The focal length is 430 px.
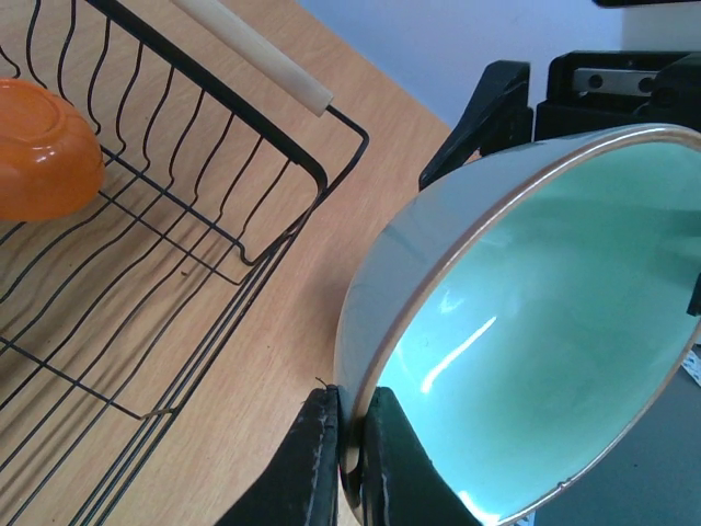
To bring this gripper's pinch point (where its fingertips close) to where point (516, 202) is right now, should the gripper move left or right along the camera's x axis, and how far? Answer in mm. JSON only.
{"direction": "right", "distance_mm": 28}

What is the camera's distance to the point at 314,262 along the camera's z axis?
0.47 meters

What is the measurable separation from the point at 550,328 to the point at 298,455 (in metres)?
0.12

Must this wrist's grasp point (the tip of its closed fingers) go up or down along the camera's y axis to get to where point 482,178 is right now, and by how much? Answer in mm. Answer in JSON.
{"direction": "up", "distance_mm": 50}

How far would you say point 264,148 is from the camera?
0.49 metres

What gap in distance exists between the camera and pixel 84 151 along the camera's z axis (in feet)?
1.09

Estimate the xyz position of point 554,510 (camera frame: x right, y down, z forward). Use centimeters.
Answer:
(23.7, 28.6, 48.5)

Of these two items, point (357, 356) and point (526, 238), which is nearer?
point (357, 356)

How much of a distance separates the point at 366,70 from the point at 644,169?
592 millimetres

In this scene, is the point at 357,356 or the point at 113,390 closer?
the point at 357,356

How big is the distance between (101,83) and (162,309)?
0.800 feet

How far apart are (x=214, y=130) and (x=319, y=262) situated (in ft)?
0.61

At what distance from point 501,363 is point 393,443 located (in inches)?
3.79

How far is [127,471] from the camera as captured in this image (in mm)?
318

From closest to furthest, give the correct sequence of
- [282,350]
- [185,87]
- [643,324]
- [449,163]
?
[643,324]
[449,163]
[282,350]
[185,87]

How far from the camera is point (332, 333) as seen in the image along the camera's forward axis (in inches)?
17.42

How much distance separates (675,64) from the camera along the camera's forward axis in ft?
0.49

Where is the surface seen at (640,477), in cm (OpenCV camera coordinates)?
(38.8, 28.7, 56.2)

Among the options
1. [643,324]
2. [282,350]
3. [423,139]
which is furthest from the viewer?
[423,139]

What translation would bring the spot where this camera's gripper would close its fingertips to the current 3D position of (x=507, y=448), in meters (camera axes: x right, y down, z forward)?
(0.053, 0.029, 0.047)

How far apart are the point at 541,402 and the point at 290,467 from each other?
0.12m

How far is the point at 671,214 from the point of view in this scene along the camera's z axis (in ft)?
0.38

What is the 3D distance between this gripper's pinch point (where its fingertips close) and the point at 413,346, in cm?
5.2

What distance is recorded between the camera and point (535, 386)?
148 millimetres

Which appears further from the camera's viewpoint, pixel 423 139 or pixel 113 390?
pixel 423 139

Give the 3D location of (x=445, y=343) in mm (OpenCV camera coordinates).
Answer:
(34, 29, 148)

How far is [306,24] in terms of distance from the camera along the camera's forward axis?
24.11 inches
